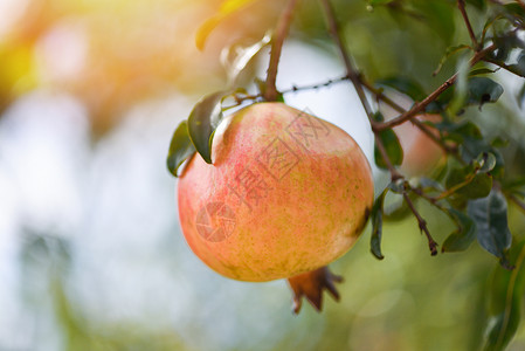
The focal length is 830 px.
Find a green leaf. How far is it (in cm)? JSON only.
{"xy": [491, 224], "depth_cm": 37.9}
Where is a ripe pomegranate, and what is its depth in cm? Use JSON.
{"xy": [274, 194], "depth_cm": 34.5}
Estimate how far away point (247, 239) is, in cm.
34.8
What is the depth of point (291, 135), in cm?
35.4
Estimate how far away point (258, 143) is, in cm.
35.1
